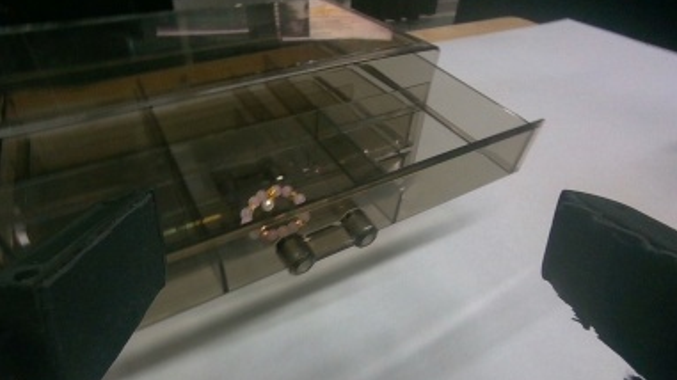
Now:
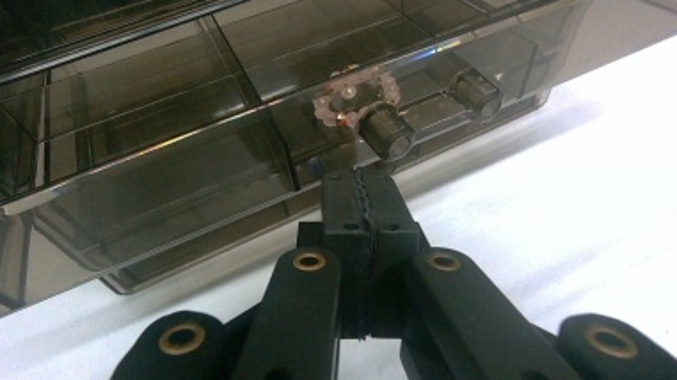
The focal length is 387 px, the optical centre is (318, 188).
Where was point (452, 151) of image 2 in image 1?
hidden
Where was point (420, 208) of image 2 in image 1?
hidden
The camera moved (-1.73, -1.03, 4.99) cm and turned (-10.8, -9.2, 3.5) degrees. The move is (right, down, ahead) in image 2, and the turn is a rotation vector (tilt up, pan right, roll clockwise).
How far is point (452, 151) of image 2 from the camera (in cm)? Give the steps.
Same point in image 1: hidden, so can't triangulate
Estimated depth ≈ 20.0 cm
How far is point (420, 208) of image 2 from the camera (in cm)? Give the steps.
Same point in image 1: hidden, so can't triangulate
Estimated depth ≈ 18.2 cm
